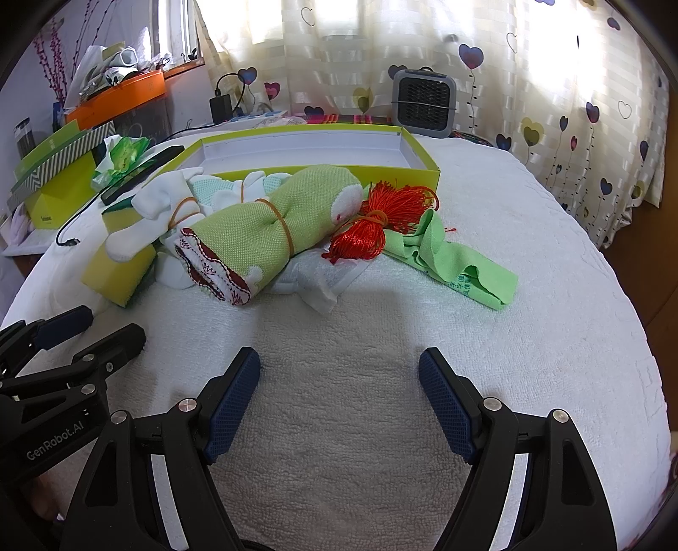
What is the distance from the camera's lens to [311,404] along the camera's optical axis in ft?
0.347

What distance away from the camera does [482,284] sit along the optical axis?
5.20 inches

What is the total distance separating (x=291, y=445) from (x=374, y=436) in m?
0.035

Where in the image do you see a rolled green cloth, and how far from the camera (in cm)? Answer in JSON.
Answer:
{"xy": [262, 229], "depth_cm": 12.6}

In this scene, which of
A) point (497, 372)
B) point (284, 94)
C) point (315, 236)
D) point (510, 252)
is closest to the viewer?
point (497, 372)

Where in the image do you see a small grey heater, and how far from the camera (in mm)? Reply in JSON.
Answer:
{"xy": [423, 101], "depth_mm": 367}

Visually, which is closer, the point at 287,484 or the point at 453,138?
the point at 287,484

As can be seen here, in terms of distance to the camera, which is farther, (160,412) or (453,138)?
(453,138)

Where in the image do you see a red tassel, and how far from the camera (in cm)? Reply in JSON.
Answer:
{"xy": [377, 216], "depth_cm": 15.9}

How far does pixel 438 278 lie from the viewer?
0.150 m

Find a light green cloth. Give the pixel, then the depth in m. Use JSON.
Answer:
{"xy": [457, 258], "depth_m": 0.139}

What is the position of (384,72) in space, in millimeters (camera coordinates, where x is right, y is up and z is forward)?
(104, 463, 423)

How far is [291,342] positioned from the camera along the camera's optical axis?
127 mm

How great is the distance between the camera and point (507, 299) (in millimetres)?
133

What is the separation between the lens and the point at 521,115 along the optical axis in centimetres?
42.5

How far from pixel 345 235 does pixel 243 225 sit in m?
0.059

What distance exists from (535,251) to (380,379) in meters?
0.181

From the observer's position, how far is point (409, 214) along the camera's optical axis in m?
0.172

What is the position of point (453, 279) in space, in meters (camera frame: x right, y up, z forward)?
(0.067, 0.003, 0.139)

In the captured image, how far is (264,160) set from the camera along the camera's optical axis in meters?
0.284

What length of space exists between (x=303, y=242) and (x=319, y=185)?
0.114 ft
